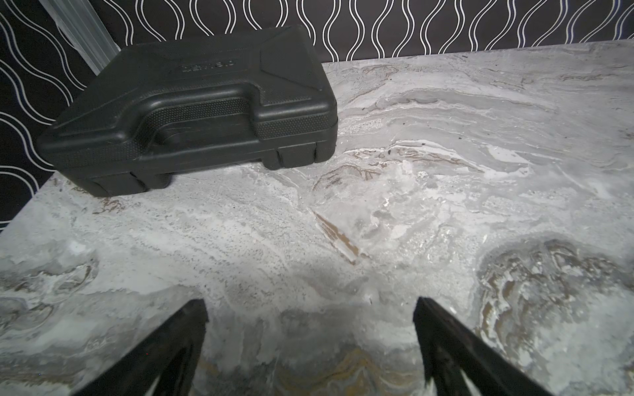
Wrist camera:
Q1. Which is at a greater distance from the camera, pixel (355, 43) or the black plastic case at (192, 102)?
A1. pixel (355, 43)

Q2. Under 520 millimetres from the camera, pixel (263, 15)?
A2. yep

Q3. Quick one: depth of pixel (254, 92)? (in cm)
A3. 19.8 centimetres

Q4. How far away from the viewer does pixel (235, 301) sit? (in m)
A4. 0.151 metres

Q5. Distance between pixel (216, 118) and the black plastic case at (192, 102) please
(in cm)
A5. 2.6 centimetres

